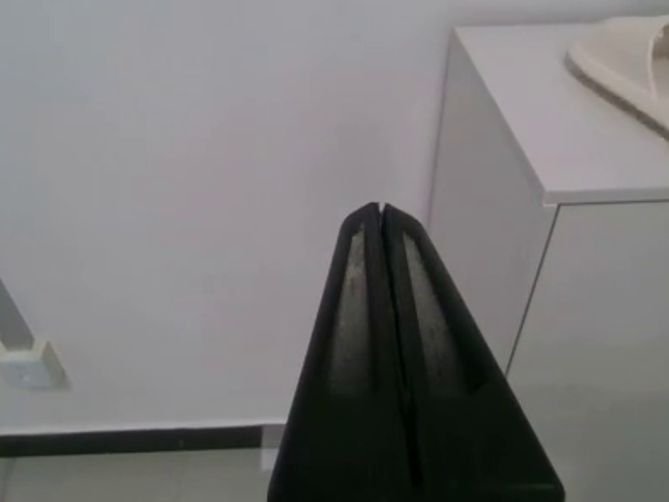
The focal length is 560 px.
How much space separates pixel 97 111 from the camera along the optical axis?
591 mm

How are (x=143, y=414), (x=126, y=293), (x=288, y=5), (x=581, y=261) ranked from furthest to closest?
(x=143, y=414) → (x=126, y=293) → (x=288, y=5) → (x=581, y=261)

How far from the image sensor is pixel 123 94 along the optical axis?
0.579 metres

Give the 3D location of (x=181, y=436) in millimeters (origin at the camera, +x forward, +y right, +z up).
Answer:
(998, -273, -331)

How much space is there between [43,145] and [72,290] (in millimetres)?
228

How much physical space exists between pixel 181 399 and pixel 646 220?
79.9 cm

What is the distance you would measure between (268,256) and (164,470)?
52.2cm

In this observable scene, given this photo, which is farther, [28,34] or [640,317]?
[28,34]

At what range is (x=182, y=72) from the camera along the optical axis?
567 mm

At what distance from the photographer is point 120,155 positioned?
2.060 ft

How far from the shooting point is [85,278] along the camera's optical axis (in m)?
0.748

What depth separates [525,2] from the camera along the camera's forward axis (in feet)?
1.761

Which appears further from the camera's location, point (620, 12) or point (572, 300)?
point (620, 12)

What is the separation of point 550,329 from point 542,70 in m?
0.212

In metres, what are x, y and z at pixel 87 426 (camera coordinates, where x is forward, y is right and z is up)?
(0.983, -0.434, -0.309)

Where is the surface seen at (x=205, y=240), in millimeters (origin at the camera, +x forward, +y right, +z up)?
(714, -165, 13)

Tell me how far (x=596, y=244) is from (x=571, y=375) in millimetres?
141

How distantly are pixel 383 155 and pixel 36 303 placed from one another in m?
0.522

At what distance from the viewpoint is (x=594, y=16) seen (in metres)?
0.546

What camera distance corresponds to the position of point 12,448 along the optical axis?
39.52 inches

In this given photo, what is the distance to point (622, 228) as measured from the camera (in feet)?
1.116

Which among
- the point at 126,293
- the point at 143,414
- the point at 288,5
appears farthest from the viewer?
the point at 143,414

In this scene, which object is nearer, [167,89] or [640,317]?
[640,317]
